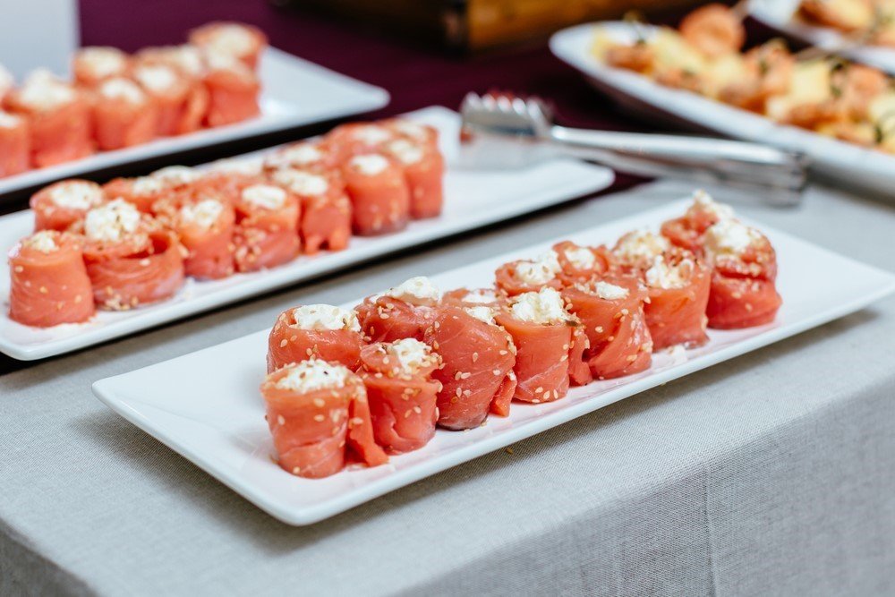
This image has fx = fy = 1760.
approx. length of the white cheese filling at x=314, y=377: 3 centimetres
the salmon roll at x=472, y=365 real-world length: 5 centimetres
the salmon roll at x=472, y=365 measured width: 3 centimetres
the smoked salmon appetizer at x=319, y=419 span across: 4 centimetres
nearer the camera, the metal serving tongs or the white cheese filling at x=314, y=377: The white cheese filling
